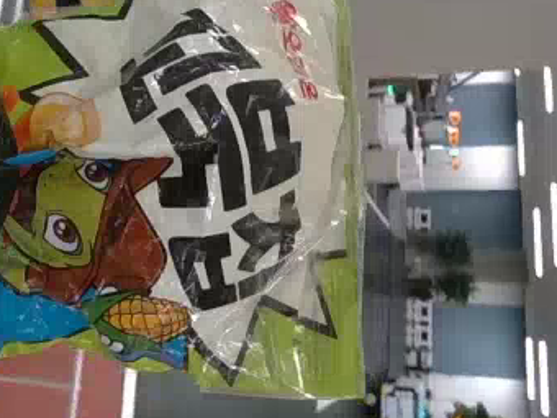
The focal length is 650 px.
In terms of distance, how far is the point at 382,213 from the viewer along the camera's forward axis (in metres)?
8.021

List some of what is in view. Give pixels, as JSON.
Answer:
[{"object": "green bag", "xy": [226, 148]}]

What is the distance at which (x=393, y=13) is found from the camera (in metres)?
1.859

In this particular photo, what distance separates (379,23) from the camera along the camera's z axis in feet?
6.278

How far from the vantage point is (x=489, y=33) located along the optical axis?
6.247 feet
